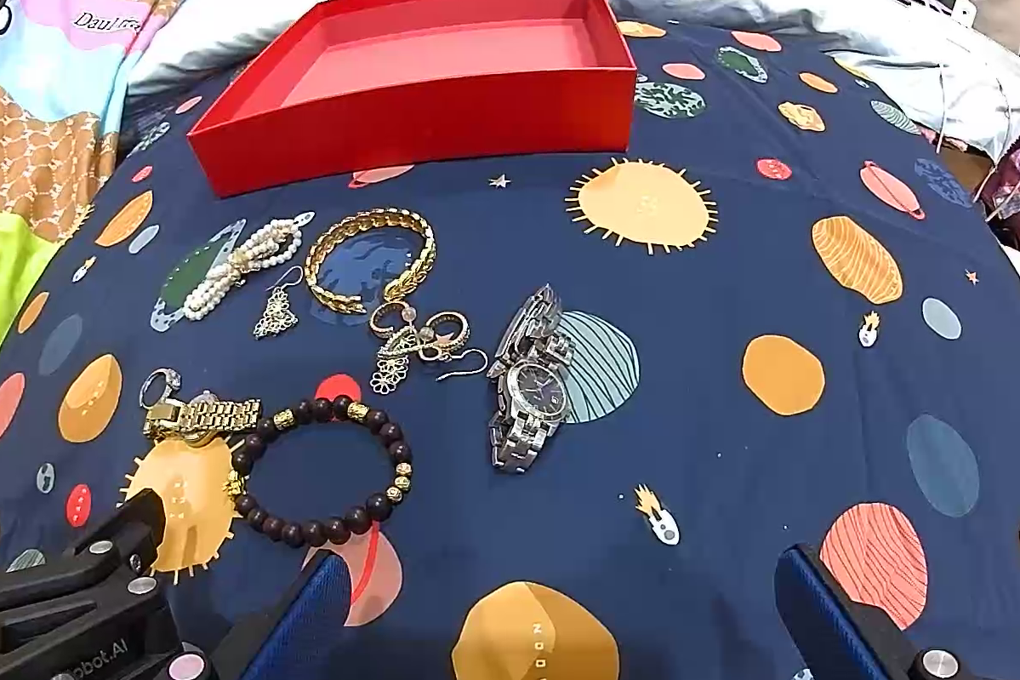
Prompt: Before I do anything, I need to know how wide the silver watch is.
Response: 2.4 cm

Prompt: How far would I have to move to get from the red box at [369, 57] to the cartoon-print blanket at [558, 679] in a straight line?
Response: 43.5 cm

